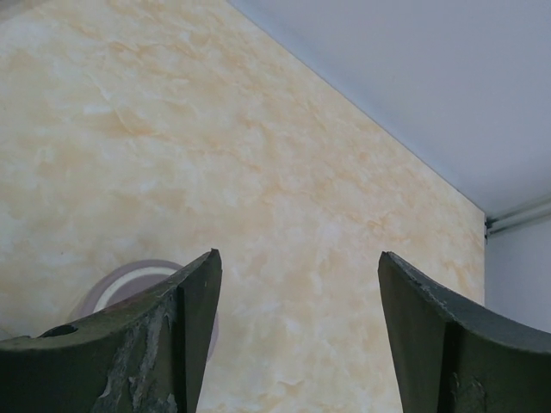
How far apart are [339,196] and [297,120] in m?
0.112

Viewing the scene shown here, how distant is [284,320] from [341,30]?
1.249 feet

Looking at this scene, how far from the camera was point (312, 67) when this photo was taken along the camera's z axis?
541 mm

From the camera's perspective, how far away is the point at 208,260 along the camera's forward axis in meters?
0.134

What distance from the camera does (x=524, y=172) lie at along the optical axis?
57.0 centimetres

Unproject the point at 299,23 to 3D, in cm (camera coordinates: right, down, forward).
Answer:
(3.3, -25.1, 50.9)

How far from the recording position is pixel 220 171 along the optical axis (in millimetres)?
395

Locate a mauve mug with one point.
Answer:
(130, 288)

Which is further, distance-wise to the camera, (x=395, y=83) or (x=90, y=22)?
(x=395, y=83)

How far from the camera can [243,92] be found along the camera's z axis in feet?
1.483

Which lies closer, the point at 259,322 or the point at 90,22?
the point at 259,322

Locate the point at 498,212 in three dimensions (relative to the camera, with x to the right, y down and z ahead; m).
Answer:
(0.415, 0.012, 0.653)

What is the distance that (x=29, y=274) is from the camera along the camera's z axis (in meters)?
0.282

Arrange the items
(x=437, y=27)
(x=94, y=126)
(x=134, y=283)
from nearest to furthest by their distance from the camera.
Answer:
(x=134, y=283) < (x=94, y=126) < (x=437, y=27)

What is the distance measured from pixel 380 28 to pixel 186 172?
316mm

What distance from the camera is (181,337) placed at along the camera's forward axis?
0.103 metres

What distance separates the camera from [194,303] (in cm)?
11.3

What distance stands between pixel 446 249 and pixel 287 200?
281 mm
